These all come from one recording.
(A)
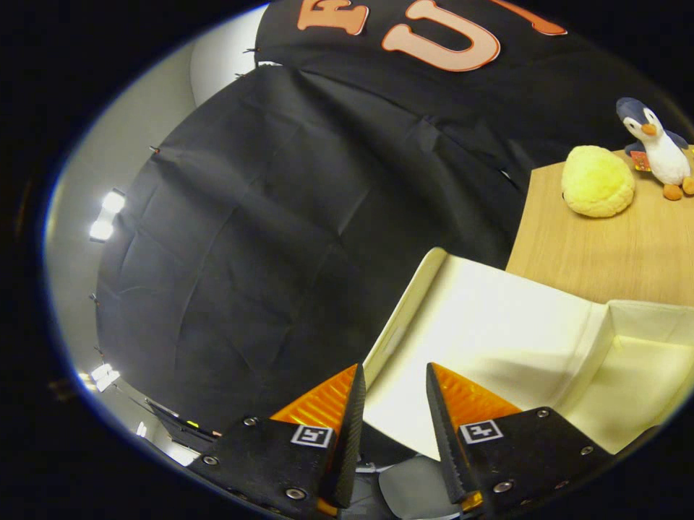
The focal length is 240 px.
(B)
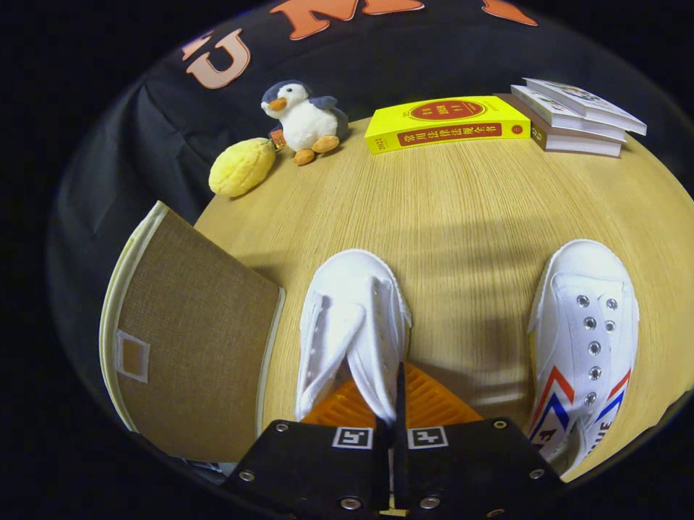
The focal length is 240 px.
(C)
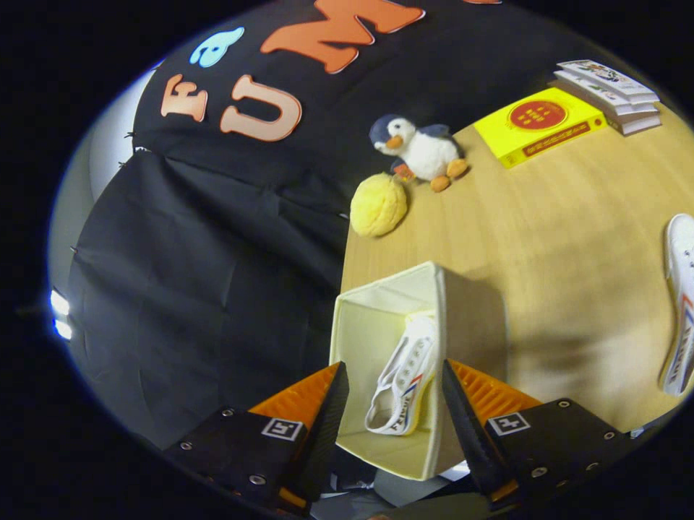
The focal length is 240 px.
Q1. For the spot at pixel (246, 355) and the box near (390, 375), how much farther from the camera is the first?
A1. 467 mm

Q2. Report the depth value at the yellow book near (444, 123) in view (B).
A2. 270 mm

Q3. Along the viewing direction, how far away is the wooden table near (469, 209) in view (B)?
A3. 213 mm

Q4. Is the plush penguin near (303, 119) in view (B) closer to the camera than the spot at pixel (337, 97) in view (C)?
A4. yes

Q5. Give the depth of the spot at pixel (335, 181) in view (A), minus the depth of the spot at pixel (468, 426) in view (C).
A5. 652 mm

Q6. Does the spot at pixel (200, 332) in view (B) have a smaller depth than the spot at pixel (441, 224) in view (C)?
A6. yes

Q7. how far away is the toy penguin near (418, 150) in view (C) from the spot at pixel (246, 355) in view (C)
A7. 923 mm

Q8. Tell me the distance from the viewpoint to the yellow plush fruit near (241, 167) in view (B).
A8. 427 mm

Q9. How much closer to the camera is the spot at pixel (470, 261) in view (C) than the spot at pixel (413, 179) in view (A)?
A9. 404 mm

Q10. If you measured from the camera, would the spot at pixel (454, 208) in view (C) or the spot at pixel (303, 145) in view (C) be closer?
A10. the spot at pixel (454, 208) in view (C)

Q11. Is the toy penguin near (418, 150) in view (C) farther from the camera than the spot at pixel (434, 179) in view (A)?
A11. no

